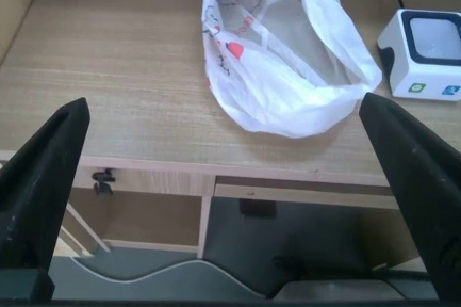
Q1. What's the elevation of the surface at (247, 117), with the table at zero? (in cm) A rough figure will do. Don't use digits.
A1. three centimetres

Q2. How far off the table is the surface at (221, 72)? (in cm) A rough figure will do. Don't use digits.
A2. four centimetres

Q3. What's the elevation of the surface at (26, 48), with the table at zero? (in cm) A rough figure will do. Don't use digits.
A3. zero centimetres

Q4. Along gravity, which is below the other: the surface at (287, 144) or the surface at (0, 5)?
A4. the surface at (287, 144)

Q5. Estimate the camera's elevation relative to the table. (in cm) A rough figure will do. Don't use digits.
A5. thirty-nine centimetres

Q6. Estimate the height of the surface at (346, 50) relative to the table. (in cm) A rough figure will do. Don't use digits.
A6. five centimetres

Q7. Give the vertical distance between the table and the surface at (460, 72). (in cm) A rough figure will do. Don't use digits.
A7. five centimetres

